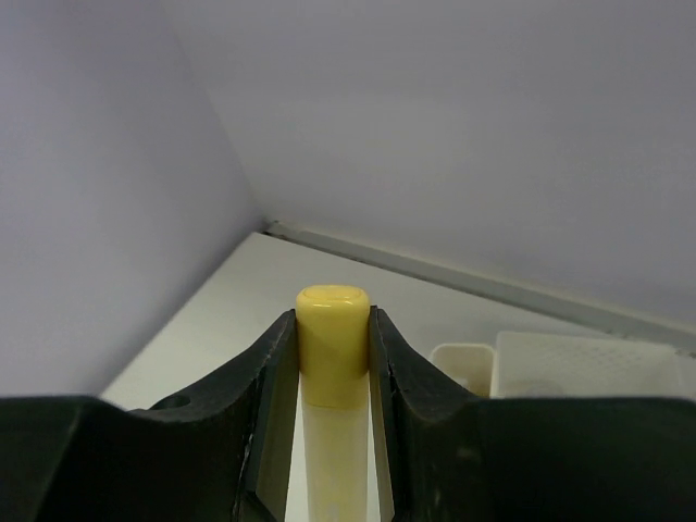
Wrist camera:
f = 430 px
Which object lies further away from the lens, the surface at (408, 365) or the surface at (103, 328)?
surface at (103, 328)
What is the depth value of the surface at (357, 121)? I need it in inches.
18.5
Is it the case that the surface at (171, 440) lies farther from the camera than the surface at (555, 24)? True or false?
false
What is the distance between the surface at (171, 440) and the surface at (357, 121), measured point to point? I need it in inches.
18.1
